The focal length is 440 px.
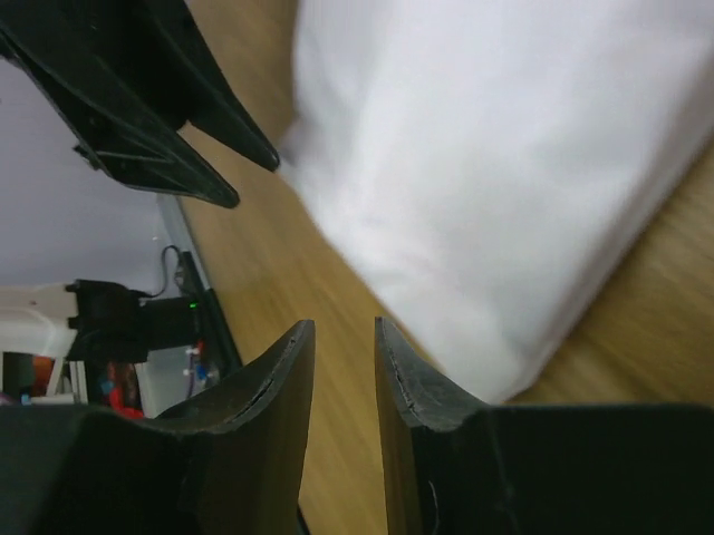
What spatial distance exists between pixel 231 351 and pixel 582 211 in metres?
0.39

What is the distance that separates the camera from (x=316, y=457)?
1.073ft

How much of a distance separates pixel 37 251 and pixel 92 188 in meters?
0.15

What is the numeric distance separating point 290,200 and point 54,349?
0.32 m

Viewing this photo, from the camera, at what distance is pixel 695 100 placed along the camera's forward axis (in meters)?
0.12

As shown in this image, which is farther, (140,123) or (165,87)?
(165,87)

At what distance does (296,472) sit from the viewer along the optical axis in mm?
108

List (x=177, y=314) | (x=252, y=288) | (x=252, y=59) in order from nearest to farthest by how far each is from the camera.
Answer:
(x=252, y=59) < (x=252, y=288) < (x=177, y=314)

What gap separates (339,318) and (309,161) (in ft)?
0.34

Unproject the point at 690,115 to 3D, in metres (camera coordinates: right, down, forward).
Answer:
(0.089, -0.042, 0.117)

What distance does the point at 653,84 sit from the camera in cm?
12.2

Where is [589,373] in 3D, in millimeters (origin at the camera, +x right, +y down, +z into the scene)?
(76, 34, 144)

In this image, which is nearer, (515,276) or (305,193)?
(515,276)

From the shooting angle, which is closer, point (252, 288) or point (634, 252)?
point (634, 252)

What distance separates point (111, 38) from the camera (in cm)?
21.7

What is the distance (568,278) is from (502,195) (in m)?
0.04

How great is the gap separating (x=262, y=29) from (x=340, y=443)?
12.03 inches

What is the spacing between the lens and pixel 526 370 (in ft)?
0.55

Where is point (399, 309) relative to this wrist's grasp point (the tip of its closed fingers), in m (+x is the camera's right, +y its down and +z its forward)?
(0.026, 0.000, 0.075)

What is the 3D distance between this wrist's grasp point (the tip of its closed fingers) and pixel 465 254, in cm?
6.5

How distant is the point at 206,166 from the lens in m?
0.22

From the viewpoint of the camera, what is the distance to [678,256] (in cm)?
12.2

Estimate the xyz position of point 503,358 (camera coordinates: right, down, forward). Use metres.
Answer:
(0.057, 0.035, 0.175)

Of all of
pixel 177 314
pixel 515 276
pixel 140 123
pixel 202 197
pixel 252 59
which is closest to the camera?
pixel 515 276

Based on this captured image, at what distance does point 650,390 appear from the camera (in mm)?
132

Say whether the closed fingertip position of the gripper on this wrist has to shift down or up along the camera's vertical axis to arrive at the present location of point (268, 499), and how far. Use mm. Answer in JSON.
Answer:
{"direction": "down", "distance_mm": 21}

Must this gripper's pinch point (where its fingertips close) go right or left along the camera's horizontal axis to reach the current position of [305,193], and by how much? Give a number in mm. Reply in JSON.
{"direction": "left", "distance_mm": 30}
